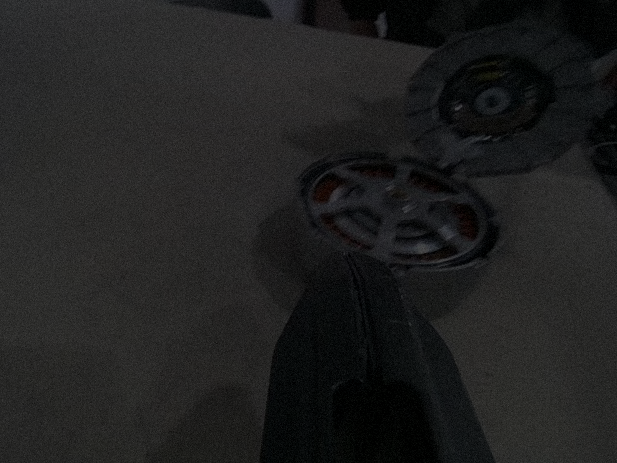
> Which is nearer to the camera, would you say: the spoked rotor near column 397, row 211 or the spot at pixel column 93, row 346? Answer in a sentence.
Out of the spoked rotor near column 397, row 211 and the spot at pixel column 93, row 346, closest to the camera is the spot at pixel column 93, row 346.
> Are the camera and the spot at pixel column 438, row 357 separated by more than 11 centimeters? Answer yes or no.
No
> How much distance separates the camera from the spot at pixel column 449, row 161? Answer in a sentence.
From the viewpoint of this photo, the spot at pixel column 449, row 161 is 19.2 centimeters away.
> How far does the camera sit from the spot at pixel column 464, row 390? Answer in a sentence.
The distance from the camera to the spot at pixel column 464, row 390 is 6.1 centimeters.
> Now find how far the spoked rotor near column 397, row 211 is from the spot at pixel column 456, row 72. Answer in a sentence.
As the crow flies, the spot at pixel column 456, row 72 to the spoked rotor near column 397, row 211 is 8.6 centimeters.
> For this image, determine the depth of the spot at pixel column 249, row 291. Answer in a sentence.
The range from the camera to the spot at pixel column 249, row 291 is 15.6 centimeters.
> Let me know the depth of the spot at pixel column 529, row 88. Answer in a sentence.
The distance from the camera to the spot at pixel column 529, row 88 is 18.0 centimeters.
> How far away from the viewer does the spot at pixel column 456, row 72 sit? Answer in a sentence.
From the lens, the spot at pixel column 456, row 72 is about 19.2 centimeters away.
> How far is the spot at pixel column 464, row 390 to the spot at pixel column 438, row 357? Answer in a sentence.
The 3D distance between the spot at pixel column 464, row 390 and the spot at pixel column 438, row 357 comes to 0.6 centimeters.
